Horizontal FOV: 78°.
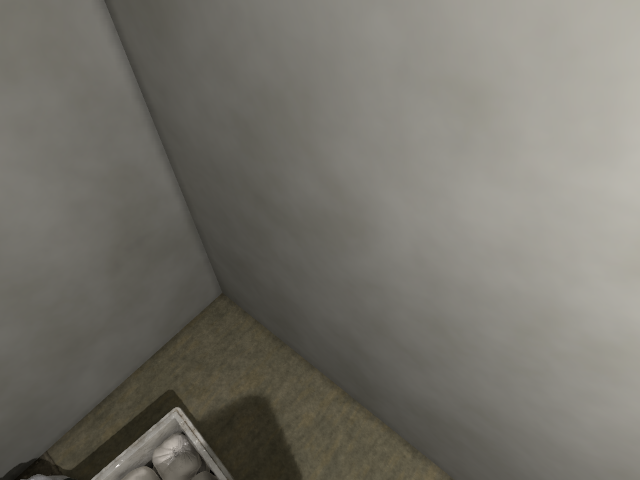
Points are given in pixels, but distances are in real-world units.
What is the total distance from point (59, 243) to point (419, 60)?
4.491 feet

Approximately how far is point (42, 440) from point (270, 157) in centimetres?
178.6

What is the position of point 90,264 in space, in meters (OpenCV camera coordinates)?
(-0.902, 0.096, 1.556)

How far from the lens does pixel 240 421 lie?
1951mm

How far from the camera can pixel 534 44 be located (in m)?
0.508

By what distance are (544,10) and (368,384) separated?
1551mm

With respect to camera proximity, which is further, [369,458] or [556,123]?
[369,458]

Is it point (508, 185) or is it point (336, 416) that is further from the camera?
point (336, 416)

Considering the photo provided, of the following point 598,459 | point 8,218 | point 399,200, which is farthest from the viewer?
point 8,218

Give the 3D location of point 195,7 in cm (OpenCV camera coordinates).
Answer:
(-28.2, -52.7, 89.8)

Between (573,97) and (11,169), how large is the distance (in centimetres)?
140.4

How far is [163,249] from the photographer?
1832mm

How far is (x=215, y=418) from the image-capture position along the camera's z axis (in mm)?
1962

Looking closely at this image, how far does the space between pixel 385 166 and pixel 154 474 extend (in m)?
1.597

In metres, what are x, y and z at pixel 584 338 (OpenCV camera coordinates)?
(0.509, 0.190, 0.763)

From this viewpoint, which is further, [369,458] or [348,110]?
[369,458]

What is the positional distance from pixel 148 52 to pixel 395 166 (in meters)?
0.851

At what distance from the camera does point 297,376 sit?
2.085m

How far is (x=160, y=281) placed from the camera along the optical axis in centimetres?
192.4

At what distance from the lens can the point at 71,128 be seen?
49.05 inches

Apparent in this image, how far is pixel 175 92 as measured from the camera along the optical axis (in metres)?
1.210

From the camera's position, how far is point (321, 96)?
81.5 cm

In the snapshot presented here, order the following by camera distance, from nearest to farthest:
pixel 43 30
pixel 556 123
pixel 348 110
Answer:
pixel 556 123 < pixel 348 110 < pixel 43 30
